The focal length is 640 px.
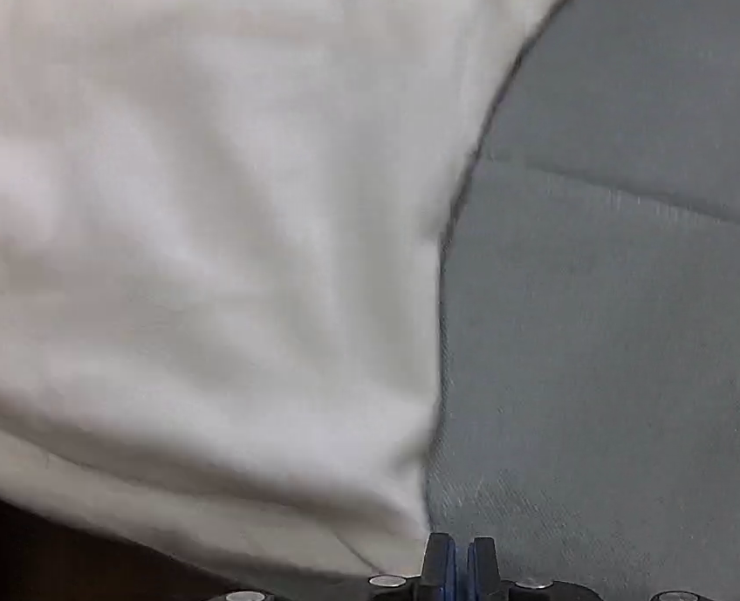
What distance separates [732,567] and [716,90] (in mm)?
200

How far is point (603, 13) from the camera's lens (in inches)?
10.85

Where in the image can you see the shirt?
(164,162)

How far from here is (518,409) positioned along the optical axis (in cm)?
19.5

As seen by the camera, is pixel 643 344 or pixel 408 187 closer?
pixel 643 344

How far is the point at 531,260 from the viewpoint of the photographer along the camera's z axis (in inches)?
8.59

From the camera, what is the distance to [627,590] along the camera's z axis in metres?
0.17

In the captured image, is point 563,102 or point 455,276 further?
point 563,102

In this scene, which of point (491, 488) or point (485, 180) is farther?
point (485, 180)

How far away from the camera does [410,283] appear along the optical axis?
214 mm

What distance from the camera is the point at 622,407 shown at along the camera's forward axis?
0.19 meters

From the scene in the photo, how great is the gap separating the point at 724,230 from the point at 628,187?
0.04 m

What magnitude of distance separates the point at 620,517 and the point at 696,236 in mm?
108

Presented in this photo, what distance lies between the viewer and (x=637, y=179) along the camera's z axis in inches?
9.05

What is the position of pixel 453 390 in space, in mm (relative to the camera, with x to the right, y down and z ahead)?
(26, 28, 200)

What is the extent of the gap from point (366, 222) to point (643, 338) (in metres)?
0.10

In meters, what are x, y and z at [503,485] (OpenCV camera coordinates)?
(0.039, 0.054, 0.185)

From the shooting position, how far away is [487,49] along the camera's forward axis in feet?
0.87
